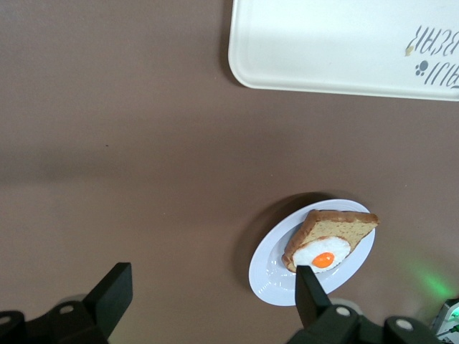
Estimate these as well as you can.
Question: how far do the fingers have to go forward to get to the plate @ 271,281
1) 0.146 meters
2) 0.273 meters
Answer: 2) 0.273 meters

Question: Need the left-right offset of the egg slice @ 323,254 wrt the fingertips.
1) right by 0.148 meters
2) left by 0.148 meters
Answer: 1) right by 0.148 meters

Question: what's the side-to-side gap from the fingers to the plate @ 271,281
1) right by 0.074 meters
2) left by 0.074 meters
Answer: 1) right by 0.074 meters

Question: I want to know how far the egg slice @ 323,254 is from the camera.
1) 0.420 meters
2) 0.105 meters
3) 0.210 meters
Answer: 1) 0.420 meters

